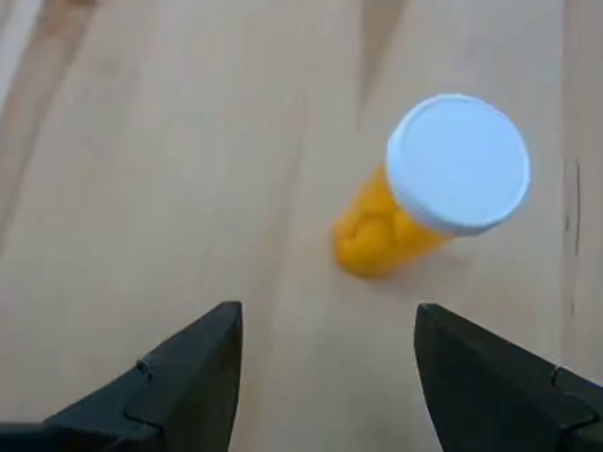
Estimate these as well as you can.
Question: Estimate the camera's range to the spot at (248,389).
Answer: Around 5.2 inches.

Question: Checking: how far is the spot at (300,165) from my camera right now?
Answer: Around 6.0 inches.

Question: Check: the spot at (65,88) nearer than 2.4 inches to camera? Return a boolean.
Answer: False

Question: From where this photo was taken, how far away is the spot at (185,311)?
Answer: Around 5.3 inches.

Question: how far away is the spot at (385,131) from the camera in this shot
Answer: Around 6.3 inches.

Question: i need the depth for the spot at (6,183)
Answer: Around 5.4 inches.

Question: Camera distance of the spot at (353,19)?
Answer: Around 6.7 inches.

